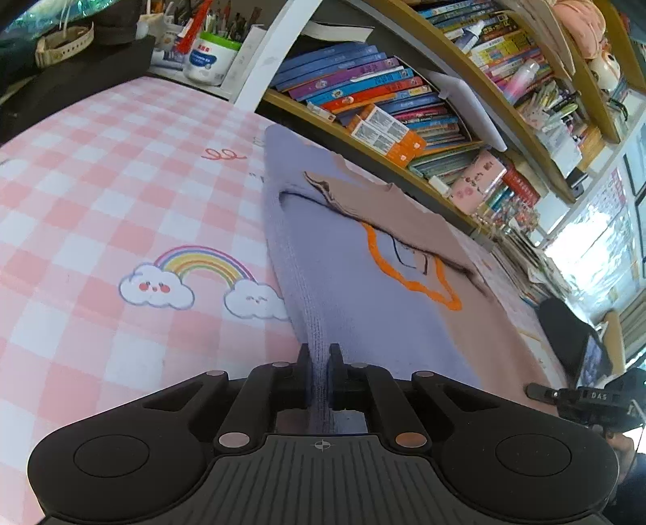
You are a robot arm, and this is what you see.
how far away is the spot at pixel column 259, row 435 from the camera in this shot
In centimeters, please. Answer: The spot at pixel column 259, row 435 sits about 6.1 centimeters away.
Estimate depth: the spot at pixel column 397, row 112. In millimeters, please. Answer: About 570 millimeters from the camera.
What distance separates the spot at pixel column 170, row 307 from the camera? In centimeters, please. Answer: I'd estimate 14.4 centimeters.
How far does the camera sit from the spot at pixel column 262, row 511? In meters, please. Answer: It's about 0.040 meters away.
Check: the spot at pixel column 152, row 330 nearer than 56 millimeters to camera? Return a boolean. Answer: false
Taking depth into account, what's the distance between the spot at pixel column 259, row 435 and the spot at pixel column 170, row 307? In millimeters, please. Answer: Approximately 108 millimeters.
